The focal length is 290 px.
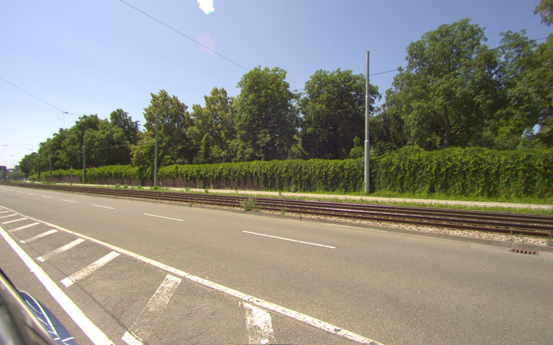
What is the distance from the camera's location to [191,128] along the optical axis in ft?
141

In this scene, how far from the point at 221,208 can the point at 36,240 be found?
784cm

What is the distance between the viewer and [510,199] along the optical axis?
51.8ft

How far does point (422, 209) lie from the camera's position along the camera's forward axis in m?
13.5

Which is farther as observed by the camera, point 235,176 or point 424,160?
point 235,176

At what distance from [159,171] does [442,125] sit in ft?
115

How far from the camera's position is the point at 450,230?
27.9 ft

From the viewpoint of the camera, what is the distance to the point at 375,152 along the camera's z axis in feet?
133

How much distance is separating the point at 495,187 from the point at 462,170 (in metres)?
1.82

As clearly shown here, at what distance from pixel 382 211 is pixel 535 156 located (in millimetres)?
9634

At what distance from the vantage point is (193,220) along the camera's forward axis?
10135 millimetres

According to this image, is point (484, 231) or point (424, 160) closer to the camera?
point (484, 231)

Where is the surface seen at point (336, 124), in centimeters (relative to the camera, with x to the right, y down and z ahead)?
(742, -531, 3336)

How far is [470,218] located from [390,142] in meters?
31.4

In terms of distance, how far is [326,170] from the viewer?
23.6 metres

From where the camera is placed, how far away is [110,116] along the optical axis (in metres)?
71.2

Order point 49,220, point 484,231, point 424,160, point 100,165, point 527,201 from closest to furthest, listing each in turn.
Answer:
point 484,231 < point 49,220 < point 527,201 < point 424,160 < point 100,165

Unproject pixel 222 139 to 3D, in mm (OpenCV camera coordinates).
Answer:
(-7684, -4773, 44160)

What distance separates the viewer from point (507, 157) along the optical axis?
53.0ft

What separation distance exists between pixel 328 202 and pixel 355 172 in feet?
18.3

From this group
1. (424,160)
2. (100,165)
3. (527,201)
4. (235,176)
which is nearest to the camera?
(527,201)

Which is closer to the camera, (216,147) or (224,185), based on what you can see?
(224,185)

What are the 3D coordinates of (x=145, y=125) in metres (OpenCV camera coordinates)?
(-20.59, -7.28, 46.50)
